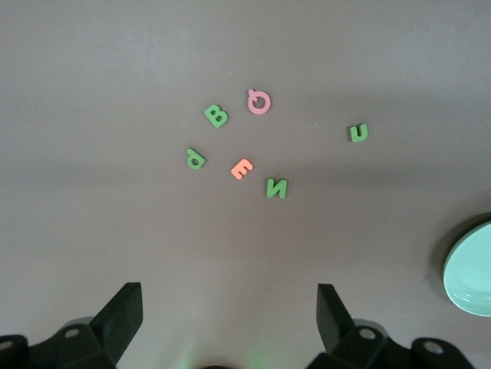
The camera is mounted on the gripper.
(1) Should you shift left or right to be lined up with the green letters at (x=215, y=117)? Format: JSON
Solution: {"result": "left"}
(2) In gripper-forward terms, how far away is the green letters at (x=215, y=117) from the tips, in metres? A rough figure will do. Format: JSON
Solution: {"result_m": 0.29}
